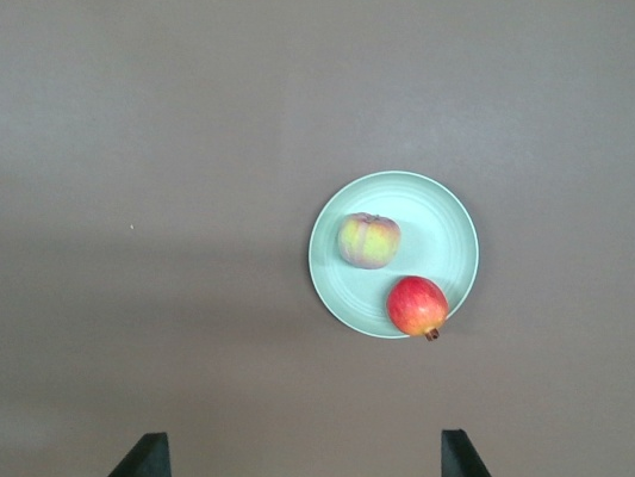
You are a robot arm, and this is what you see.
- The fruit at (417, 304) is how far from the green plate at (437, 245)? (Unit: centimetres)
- It comes to 9.9 cm.
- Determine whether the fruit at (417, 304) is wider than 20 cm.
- Nope.
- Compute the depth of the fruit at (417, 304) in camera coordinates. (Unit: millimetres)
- Approximately 575 mm.
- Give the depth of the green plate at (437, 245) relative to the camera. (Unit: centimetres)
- Close to 62.5 cm.
